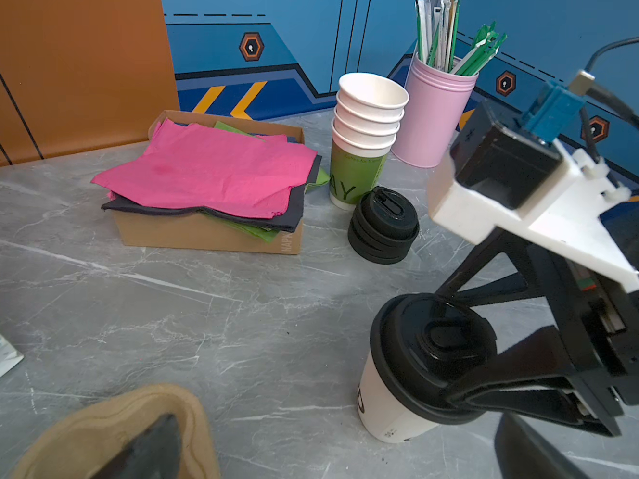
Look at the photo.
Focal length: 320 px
Q: If you guide a person facing the camera toward the lid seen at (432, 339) by clock directions, with 12 straight ahead, is it closer to 3 o'clock or 9 o'clock? Format: JSON
A: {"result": "9 o'clock"}
Q: Would the centre of the photo get closer to the lid if the lid were nudged slightly rightward? Format: JSON
A: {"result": "no"}
Q: If the cardboard box seen at (192, 231) is the target, which direction of camera turn would worsen the aim, left or right? Format: JSON
A: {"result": "right"}
